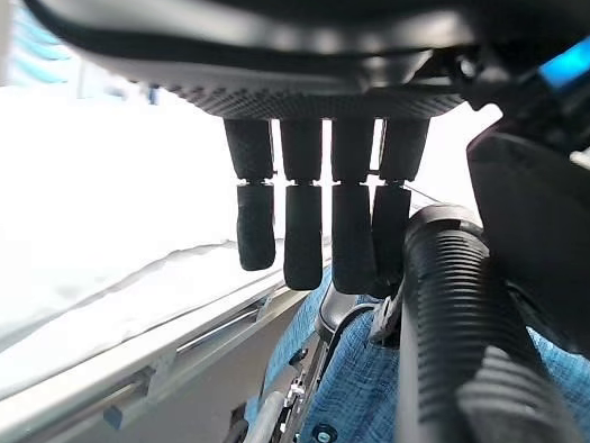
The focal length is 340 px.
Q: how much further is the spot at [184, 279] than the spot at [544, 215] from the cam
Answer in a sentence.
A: Compared with the spot at [544, 215], the spot at [184, 279] is farther from the lens by 378 millimetres.
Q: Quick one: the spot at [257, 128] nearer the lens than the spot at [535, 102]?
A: No.
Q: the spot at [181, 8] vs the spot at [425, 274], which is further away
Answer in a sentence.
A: Of the spot at [181, 8] and the spot at [425, 274], the one farther from the camera is the spot at [425, 274].
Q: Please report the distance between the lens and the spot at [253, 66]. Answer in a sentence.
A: From where the picture was taken, the spot at [253, 66] is about 57 millimetres away.
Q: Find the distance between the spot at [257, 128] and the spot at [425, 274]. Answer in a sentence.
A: The spot at [257, 128] and the spot at [425, 274] are 69 millimetres apart.
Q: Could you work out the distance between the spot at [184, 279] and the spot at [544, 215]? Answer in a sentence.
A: The actual distance between the spot at [184, 279] and the spot at [544, 215] is close to 424 millimetres.
